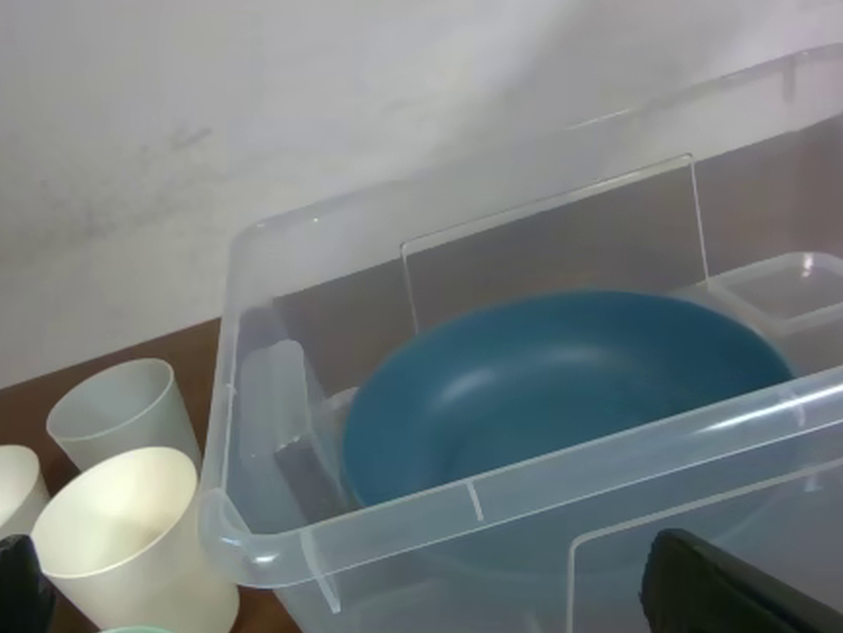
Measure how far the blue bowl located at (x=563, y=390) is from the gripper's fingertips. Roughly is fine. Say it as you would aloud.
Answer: Twenty-nine centimetres.
